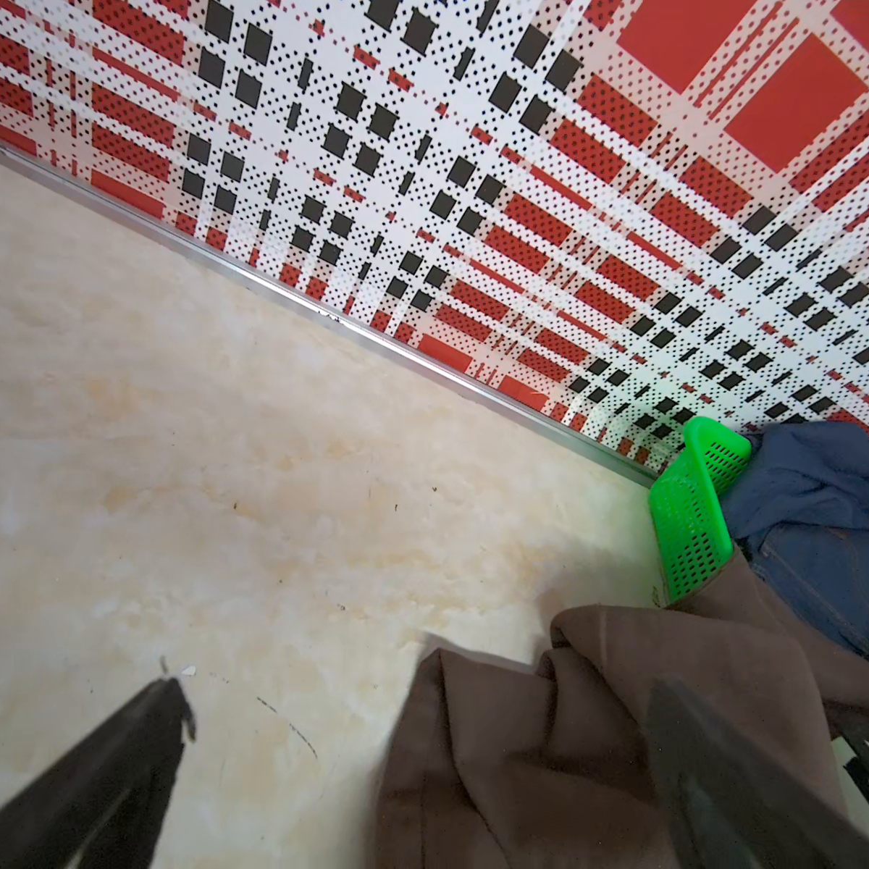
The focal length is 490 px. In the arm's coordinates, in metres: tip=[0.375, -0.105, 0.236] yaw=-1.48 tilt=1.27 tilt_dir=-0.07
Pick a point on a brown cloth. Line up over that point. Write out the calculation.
Brown cloth: at (518, 776)
Going straight down, the gripper lands at: (198, 836)
Offset right in the picture ≈ 0.190 m
Offset up in the picture ≈ 0.037 m
Picture right, in the arm's axes = (cos(yaw), sin(yaw)) = (cos(-1.48), sin(-1.48)) = (0.091, -0.996)
Picture up, in the arm's axes = (-sin(yaw), cos(yaw)) = (0.996, 0.091)
Move = offset right * picture right + offset up * picture up = 0.190 * (0.091, -0.996) + 0.037 * (0.996, 0.091) = (0.054, -0.186) m
New position = tip + move = (0.375, -0.105) + (0.054, -0.186) = (0.429, -0.291) m
Distance to move = sqrt(0.054^2 + (-0.186)^2) = 0.194 m
Lined up to begin with (within 0.02 m)? 0.194 >= 0.02, so no
